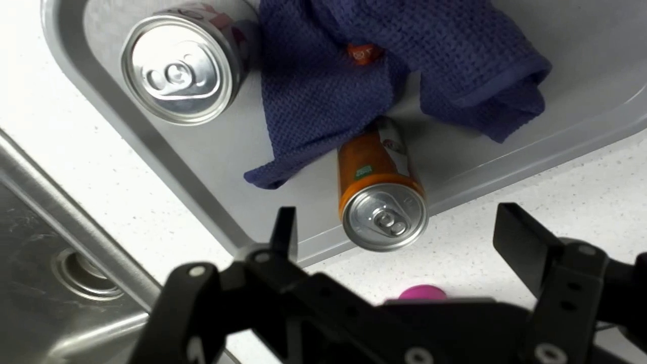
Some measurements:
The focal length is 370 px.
[INFO] camera range to the orange can @ column 374, row 162: 235 millimeters
[INFO] camera range to the silver Coke can @ column 177, row 71: 181 millimeters
[INFO] camera range to the crumpled purple cloth @ column 323, row 91: 287 millimeters
[INFO] camera range to point column 228, row 207: 354 millimeters
[INFO] camera range to point column 346, row 44: 251 millimeters
